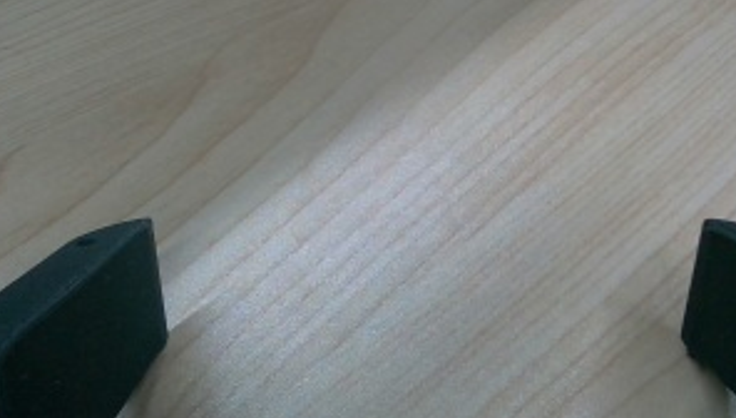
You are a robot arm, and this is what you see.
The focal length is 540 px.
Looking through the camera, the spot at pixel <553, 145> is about 14.1 cm away.
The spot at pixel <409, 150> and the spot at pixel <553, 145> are 3.8 cm apart.
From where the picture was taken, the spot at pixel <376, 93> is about 15.3 cm away.
